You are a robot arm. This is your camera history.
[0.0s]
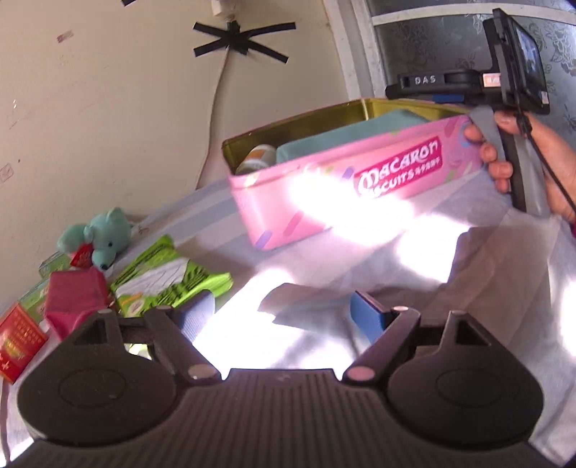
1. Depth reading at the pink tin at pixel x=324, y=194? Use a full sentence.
The depth of the pink tin at pixel x=324, y=194 is 22.4 cm.
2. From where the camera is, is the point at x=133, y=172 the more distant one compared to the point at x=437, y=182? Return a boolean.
true
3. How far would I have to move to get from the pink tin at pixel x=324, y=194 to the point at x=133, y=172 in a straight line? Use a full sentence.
The distance from the pink tin at pixel x=324, y=194 to the point at x=133, y=172 is 36.5 cm.
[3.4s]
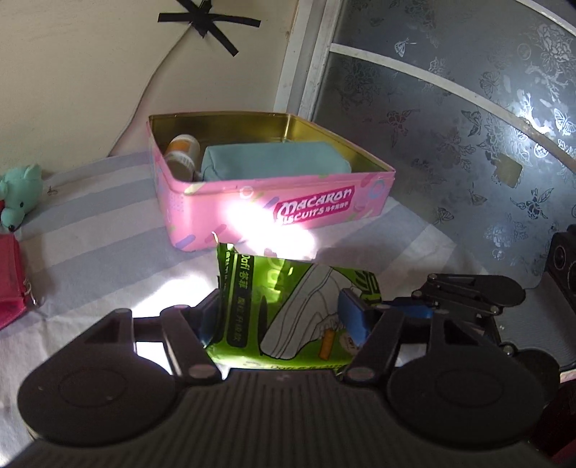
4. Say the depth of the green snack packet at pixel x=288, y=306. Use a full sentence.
The distance from the camera to the green snack packet at pixel x=288, y=306 comes out to 13.8 cm.
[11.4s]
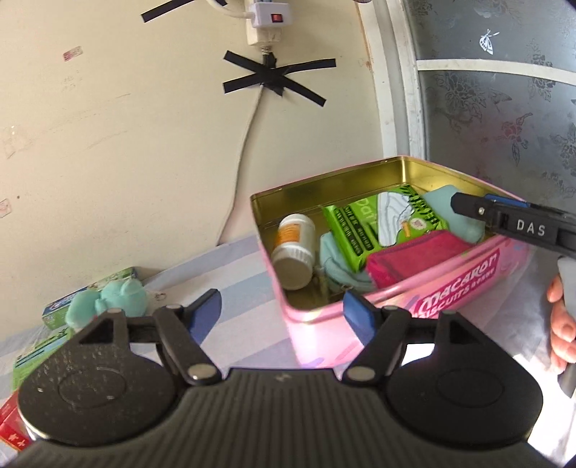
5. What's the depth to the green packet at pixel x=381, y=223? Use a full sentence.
The range from the camera to the green packet at pixel x=381, y=223 is 27.9 cm.
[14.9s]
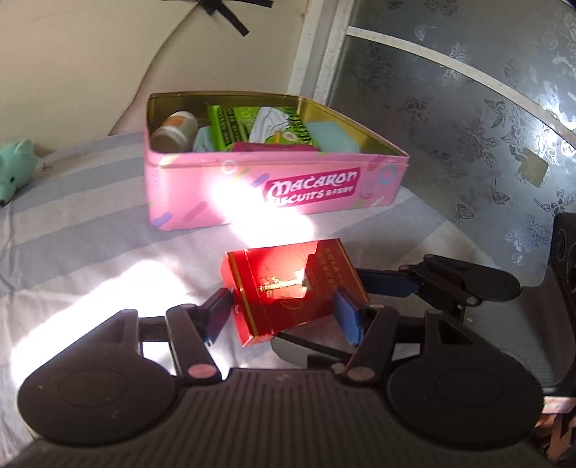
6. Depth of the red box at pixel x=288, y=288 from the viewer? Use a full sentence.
The depth of the red box at pixel x=288, y=288 is 15.3 cm.
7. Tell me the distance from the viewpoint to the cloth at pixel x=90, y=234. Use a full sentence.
From where the picture was taken, the cloth at pixel x=90, y=234 is about 19.5 cm away.
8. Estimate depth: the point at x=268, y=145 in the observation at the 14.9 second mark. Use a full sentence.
The distance from the camera to the point at x=268, y=145 in the observation at the 14.9 second mark comes out to 27.9 cm.
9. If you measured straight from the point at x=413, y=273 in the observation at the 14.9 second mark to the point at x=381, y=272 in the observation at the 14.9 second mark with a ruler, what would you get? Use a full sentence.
The vector from the point at x=413, y=273 in the observation at the 14.9 second mark to the point at x=381, y=272 in the observation at the 14.9 second mark has a length of 2.4 cm.
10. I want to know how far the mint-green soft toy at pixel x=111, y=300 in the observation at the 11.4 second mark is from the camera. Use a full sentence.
Seen from the camera, the mint-green soft toy at pixel x=111, y=300 in the observation at the 11.4 second mark lies at a depth of 26.0 cm.
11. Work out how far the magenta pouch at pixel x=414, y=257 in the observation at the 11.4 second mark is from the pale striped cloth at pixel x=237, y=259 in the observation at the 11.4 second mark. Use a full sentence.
A straight line from the magenta pouch at pixel x=414, y=257 in the observation at the 11.4 second mark to the pale striped cloth at pixel x=237, y=259 in the observation at the 11.4 second mark would be 25.7 cm long.
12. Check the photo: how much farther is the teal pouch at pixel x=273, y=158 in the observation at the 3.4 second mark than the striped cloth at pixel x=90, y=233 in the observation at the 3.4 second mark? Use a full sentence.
The offset in depth of the teal pouch at pixel x=273, y=158 in the observation at the 3.4 second mark relative to the striped cloth at pixel x=90, y=233 in the observation at the 3.4 second mark is 11.3 cm.
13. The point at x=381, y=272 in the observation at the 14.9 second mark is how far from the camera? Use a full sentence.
Looking through the camera, the point at x=381, y=272 in the observation at the 14.9 second mark is about 18.2 cm away.
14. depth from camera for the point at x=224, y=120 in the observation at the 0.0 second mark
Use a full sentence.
From where the picture was taken, the point at x=224, y=120 in the observation at the 0.0 second mark is about 47.1 cm away.
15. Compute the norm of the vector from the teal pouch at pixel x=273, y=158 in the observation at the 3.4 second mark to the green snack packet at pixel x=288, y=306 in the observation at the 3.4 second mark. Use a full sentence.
The real-world distance between the teal pouch at pixel x=273, y=158 in the observation at the 3.4 second mark and the green snack packet at pixel x=288, y=306 in the observation at the 3.4 second mark is approximately 24.9 cm.
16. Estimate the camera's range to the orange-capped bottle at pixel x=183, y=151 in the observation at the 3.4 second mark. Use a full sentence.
The scene depth at the orange-capped bottle at pixel x=183, y=151 in the observation at the 3.4 second mark is 31.6 cm.
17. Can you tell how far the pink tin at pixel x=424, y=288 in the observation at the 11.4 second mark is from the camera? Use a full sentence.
The range from the camera to the pink tin at pixel x=424, y=288 in the observation at the 11.4 second mark is 18.0 cm.
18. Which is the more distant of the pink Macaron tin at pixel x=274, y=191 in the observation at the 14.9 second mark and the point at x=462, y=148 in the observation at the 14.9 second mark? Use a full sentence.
Looking at the pink Macaron tin at pixel x=274, y=191 in the observation at the 14.9 second mark and the point at x=462, y=148 in the observation at the 14.9 second mark, the one further back is the point at x=462, y=148 in the observation at the 14.9 second mark.
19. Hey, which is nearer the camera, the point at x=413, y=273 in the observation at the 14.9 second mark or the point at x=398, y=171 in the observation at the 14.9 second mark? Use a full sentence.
Between the point at x=413, y=273 in the observation at the 14.9 second mark and the point at x=398, y=171 in the observation at the 14.9 second mark, the one closer to the camera is the point at x=413, y=273 in the observation at the 14.9 second mark.
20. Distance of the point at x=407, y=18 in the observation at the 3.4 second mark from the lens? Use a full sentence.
The camera is separated from the point at x=407, y=18 in the observation at the 3.4 second mark by 38.5 cm.
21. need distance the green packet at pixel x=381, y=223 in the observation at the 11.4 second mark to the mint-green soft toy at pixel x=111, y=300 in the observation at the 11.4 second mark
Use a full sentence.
Measured in 3D, the distance from the green packet at pixel x=381, y=223 in the observation at the 11.4 second mark to the mint-green soft toy at pixel x=111, y=300 in the observation at the 11.4 second mark is 31.9 cm.
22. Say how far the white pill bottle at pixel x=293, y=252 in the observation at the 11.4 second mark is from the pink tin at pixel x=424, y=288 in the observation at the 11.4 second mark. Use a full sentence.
The direct distance between the white pill bottle at pixel x=293, y=252 in the observation at the 11.4 second mark and the pink tin at pixel x=424, y=288 in the observation at the 11.4 second mark works out to 14.2 cm.
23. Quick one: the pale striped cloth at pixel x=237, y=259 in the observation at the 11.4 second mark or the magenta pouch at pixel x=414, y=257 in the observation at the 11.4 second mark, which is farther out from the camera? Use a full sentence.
Checking the magenta pouch at pixel x=414, y=257 in the observation at the 11.4 second mark against the pale striped cloth at pixel x=237, y=259 in the observation at the 11.4 second mark, the farther from the camera turns out to be the pale striped cloth.
